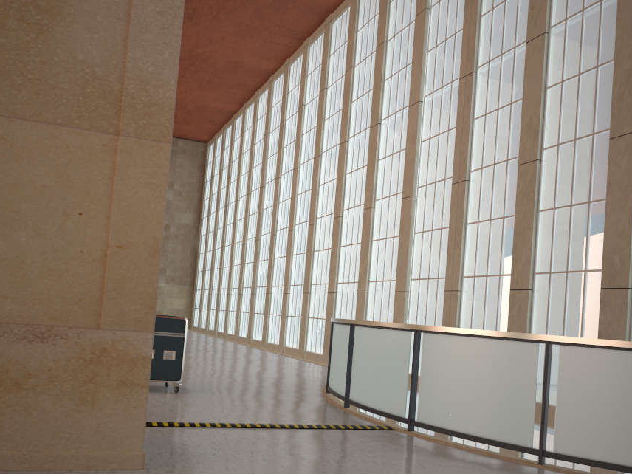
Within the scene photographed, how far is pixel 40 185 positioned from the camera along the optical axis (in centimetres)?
674

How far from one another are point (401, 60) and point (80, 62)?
21.0 metres

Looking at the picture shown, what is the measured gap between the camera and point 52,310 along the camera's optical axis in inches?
262

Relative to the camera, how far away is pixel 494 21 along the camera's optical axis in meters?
20.8

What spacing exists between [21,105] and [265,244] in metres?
34.6

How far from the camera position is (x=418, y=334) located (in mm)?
10680

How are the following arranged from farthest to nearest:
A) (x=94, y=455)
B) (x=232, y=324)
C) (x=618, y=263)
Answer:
(x=232, y=324)
(x=618, y=263)
(x=94, y=455)

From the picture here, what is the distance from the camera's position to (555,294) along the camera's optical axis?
54.4 ft

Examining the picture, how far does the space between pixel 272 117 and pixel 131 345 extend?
3717 cm

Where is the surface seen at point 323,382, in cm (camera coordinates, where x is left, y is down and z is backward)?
(-19, 398, -1771)

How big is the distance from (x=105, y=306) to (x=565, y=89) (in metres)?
14.4

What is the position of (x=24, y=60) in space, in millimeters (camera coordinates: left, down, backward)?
(2964, -1784, -6795)

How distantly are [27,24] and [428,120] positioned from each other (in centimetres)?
1850

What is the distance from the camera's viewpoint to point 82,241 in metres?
6.83

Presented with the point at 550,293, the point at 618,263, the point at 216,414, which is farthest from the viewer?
the point at 550,293

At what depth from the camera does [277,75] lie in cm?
4262

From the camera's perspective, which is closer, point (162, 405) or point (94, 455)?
point (94, 455)

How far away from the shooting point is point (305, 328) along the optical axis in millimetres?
32519

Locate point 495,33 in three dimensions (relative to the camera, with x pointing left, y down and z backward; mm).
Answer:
(-5523, -6249, -20679)

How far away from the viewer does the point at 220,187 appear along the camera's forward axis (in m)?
55.1

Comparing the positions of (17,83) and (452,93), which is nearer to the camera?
(17,83)

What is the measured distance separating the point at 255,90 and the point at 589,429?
41.4 meters
